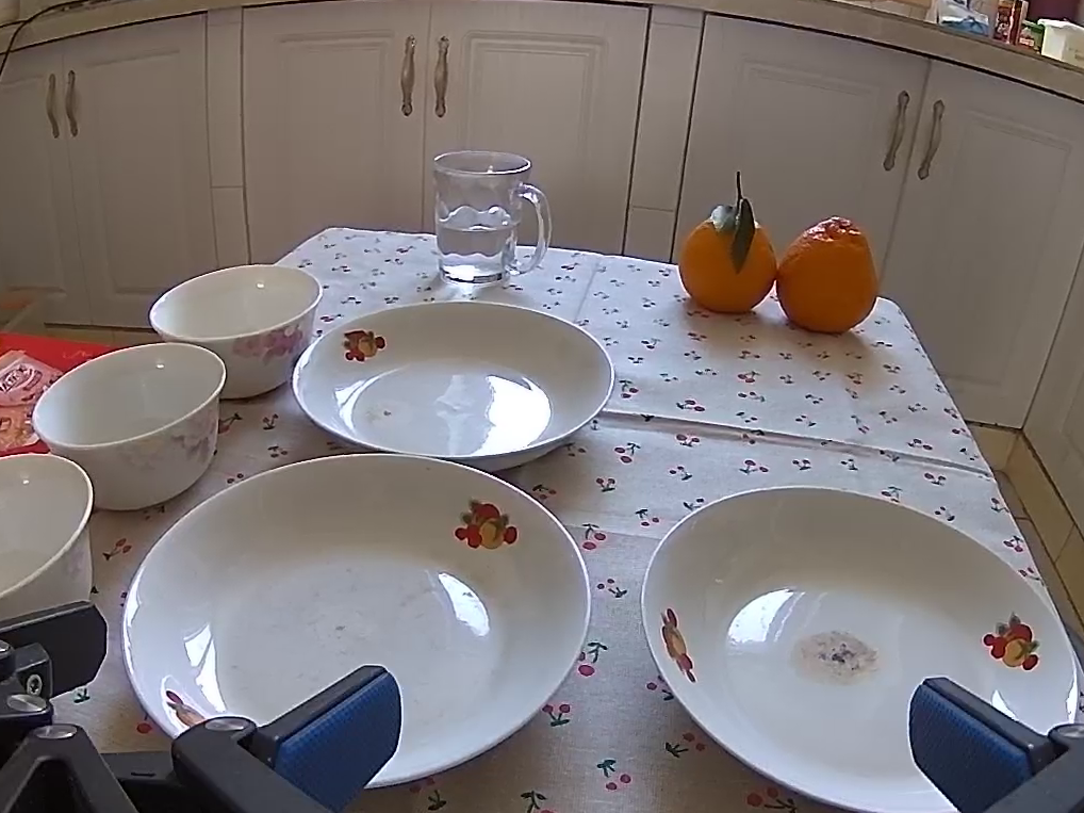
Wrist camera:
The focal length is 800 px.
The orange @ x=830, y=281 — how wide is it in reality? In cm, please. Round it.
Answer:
It's about 8 cm across.
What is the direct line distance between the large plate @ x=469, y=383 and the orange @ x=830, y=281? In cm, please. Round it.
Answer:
About 29 cm apart.
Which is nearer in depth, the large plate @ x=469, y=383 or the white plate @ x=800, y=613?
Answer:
Pretty sure it's the white plate.
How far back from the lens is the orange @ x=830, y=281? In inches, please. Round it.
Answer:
Somewhere near 23 in.
